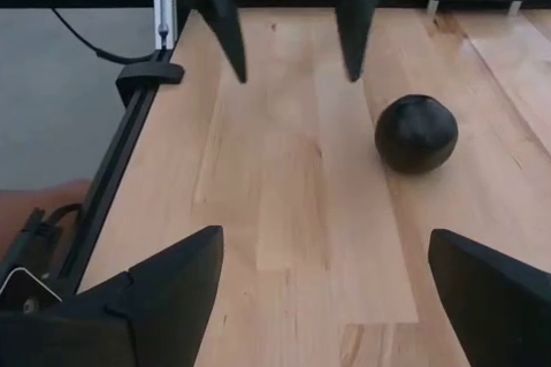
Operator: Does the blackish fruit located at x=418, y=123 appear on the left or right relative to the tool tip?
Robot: right
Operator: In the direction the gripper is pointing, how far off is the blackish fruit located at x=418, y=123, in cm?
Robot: 15.6
